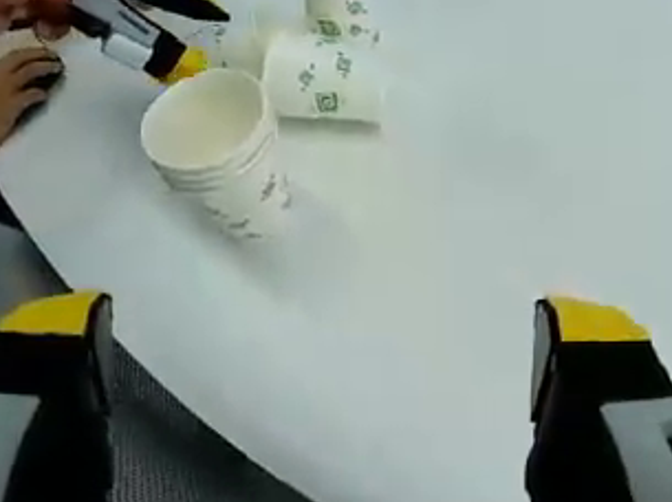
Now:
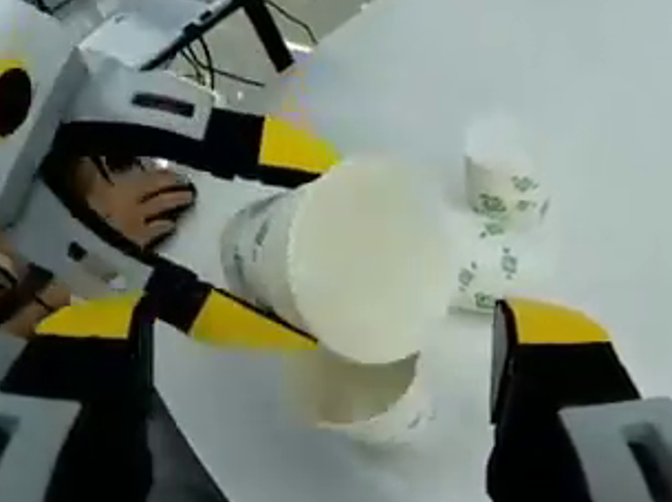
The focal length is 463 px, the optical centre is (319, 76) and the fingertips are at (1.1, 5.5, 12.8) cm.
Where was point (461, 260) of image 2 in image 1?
[301, 63]
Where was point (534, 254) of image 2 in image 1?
[366, 62]
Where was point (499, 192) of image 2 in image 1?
[334, 16]
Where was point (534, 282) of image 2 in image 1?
[367, 82]
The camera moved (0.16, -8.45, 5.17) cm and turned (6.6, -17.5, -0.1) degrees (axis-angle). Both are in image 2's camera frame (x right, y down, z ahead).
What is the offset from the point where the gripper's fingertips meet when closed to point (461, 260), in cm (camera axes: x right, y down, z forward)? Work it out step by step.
In image 1: (301, 63)
Lens distortion: too large to triangulate
Depth by eye: about 26.0 cm
Right of the camera: about 8.7 cm
Down from the camera: about 11.4 cm
From the fingertips = (right, down, depth) - fingertips = (8.7, 11.4, 26.0) - (1.1, 5.5, 12.8) = (7.6, 5.9, 13.2) cm
Between the fingers? no
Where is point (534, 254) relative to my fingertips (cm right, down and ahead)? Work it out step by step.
In image 1: (366, 62)
Lens distortion: too large to triangulate
Depth by eye: about 24.5 cm
Right of the camera: about 13.0 cm
Down from the camera: about 10.8 cm
From the fingertips = (right, down, depth) - fingertips = (13.0, 10.8, 24.5) - (1.1, 5.5, 12.8) = (11.9, 5.3, 11.7) cm
Between the fingers? no
